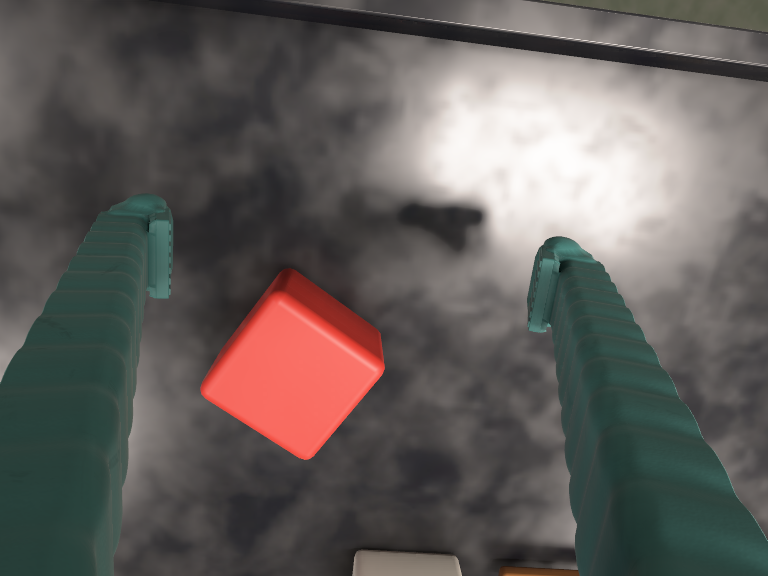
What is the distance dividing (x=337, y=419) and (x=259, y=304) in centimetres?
9.1

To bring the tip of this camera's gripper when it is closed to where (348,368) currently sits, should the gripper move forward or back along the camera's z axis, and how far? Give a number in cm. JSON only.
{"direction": "forward", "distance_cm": 4.9}

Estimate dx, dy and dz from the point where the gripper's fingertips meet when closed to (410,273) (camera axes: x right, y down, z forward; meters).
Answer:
(0.035, 0.006, 0.107)

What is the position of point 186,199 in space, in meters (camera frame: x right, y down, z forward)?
(-0.138, -0.062, 0.386)

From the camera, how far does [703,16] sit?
1228 mm

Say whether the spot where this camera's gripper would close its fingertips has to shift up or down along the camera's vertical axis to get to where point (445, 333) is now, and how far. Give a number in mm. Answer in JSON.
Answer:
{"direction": "down", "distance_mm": 51}

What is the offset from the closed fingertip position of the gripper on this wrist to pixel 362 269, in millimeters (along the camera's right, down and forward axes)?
(-1, 3, 104)

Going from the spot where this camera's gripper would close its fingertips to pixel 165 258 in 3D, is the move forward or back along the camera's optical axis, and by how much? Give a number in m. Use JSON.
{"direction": "back", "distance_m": 0.047}

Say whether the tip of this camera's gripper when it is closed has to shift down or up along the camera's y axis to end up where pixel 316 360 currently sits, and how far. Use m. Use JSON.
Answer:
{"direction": "down", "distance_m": 0.062}

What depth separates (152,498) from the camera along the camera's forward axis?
1.479ft

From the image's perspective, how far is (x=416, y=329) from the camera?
42.2 cm

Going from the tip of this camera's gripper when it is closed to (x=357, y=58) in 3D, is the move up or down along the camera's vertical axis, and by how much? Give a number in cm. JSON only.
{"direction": "up", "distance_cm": 13.6}

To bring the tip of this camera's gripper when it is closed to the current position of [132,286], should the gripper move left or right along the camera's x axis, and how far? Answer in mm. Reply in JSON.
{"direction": "left", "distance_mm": 63}

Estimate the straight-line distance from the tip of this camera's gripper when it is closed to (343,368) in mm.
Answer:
84

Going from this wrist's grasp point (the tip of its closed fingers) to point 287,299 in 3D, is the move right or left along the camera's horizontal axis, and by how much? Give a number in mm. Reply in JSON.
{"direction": "left", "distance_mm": 44}

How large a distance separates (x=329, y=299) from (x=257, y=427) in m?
0.099

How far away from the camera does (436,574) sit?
1.487 ft

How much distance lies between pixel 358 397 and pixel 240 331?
0.087 metres

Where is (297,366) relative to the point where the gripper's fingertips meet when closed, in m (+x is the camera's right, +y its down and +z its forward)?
(-0.040, 0.066, 0.047)

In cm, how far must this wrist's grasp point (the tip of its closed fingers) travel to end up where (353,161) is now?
10.9
